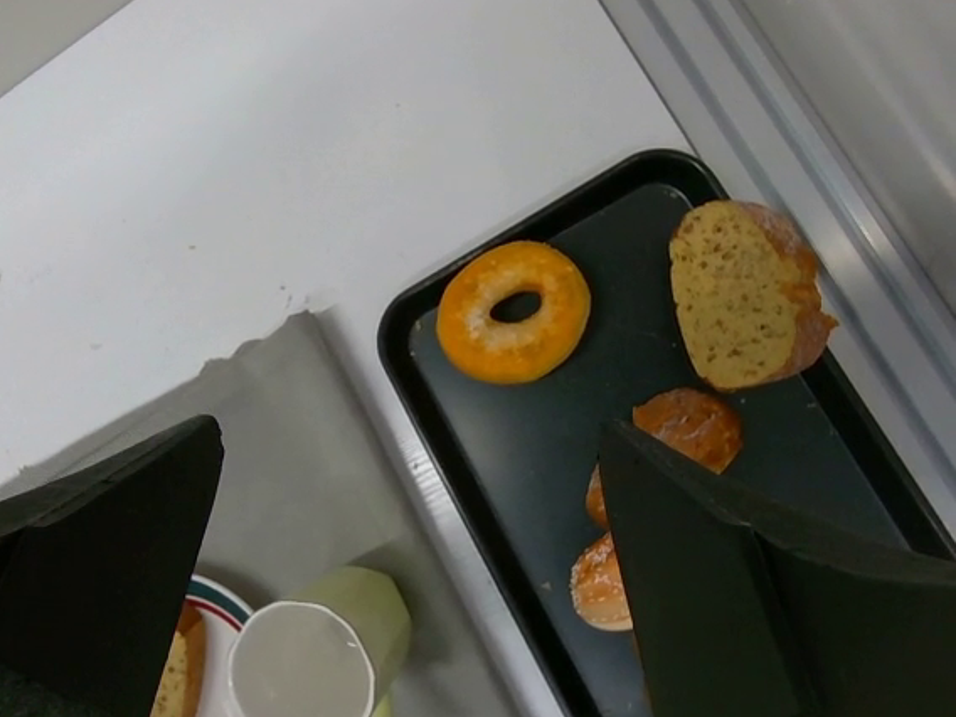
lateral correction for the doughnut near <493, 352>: right
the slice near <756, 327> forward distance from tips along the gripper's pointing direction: 17 cm
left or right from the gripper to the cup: left
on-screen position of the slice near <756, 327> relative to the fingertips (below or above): above
